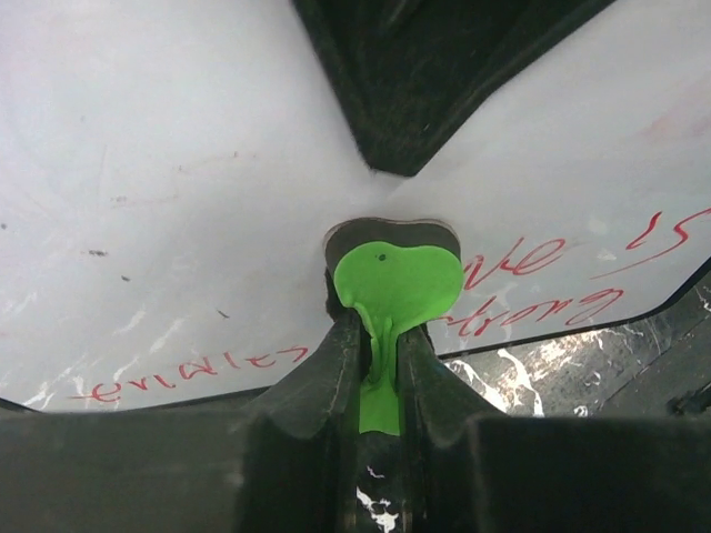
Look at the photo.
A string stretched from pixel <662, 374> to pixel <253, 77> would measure 23.9 centimetres.
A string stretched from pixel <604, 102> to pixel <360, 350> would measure 8.4 centimetres.
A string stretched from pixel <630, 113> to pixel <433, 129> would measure 5.4 centimetres.
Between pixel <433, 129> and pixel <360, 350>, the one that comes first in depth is pixel <433, 129>.
